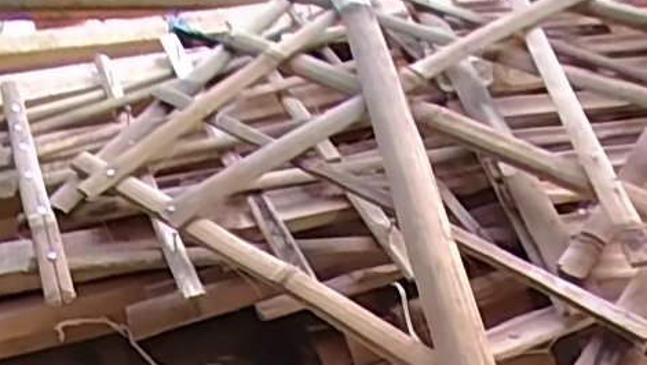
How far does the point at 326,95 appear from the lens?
814 millimetres

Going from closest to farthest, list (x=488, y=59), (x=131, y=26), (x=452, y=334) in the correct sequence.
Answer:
(x=452, y=334) < (x=488, y=59) < (x=131, y=26)

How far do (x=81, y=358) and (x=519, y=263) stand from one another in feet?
1.407

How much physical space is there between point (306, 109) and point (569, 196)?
11.54 inches

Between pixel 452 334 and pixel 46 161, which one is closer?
pixel 452 334

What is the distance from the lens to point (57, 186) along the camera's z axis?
0.742 meters

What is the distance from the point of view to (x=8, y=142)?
0.784m

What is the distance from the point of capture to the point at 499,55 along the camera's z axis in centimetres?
80.9

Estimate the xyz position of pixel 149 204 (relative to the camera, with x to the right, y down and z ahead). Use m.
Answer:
(-0.149, 0.019, 0.680)

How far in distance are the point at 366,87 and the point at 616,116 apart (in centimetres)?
25.1

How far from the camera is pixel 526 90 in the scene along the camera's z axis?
0.811 m

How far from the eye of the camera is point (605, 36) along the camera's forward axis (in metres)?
0.873

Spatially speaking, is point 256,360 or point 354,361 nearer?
point 354,361

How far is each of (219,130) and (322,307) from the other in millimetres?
258

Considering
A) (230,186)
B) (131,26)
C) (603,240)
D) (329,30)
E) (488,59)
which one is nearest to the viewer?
(603,240)

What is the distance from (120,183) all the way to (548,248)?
37.4 cm

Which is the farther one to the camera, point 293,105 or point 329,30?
point 329,30

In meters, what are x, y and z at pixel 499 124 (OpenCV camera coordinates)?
(0.163, -0.054, 0.741)

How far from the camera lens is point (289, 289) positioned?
59.3 cm

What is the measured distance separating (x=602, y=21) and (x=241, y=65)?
397 mm

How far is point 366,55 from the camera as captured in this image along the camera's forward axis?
2.625ft

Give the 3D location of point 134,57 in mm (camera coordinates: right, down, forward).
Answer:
(-236, -156, 989)

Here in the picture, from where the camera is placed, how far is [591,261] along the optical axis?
2.038 ft
